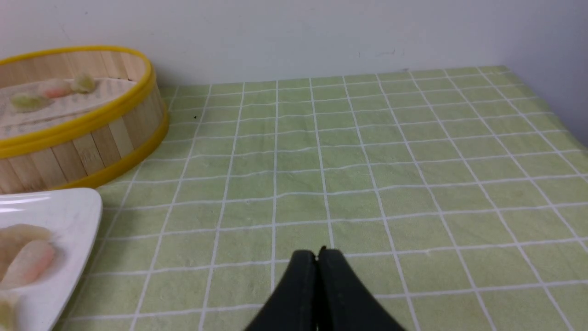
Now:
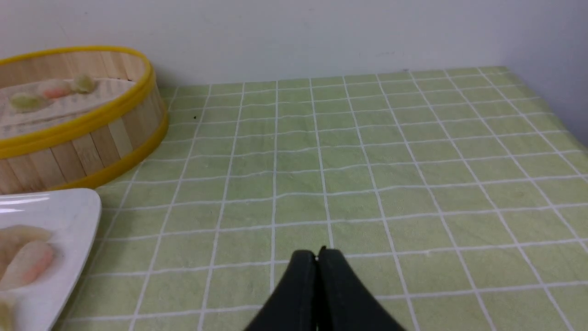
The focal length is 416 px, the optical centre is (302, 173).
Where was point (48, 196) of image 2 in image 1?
[49, 196]
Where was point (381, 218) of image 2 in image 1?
[381, 217]
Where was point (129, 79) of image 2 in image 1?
[130, 79]
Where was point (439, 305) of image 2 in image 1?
[439, 304]
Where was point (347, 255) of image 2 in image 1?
[347, 255]
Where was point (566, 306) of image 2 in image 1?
[565, 305]
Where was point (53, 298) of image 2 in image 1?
[55, 297]
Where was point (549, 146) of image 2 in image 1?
[549, 146]
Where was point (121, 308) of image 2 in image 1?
[122, 307]
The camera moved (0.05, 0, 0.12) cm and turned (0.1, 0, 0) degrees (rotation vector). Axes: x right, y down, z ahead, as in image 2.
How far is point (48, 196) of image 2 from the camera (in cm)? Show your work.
Match in image 1: (49, 196)
Lens distortion: small
Without the rotation = (49, 196) rotated by (-0.1, 0, 0) degrees = (49, 197)
Parallax in x = 49 - 48 = 1 px, too small to triangulate
Depth by eye ~ 35.8 cm
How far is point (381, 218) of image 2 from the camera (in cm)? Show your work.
Match in image 1: (381, 217)
Lens distortion: small
Without the rotation = (381, 217) rotated by (-0.1, 0, 0) degrees = (381, 218)
Parallax in x = 381 - 381 = 0 px, too small to triangulate
Depth by eye ~ 33.2 cm
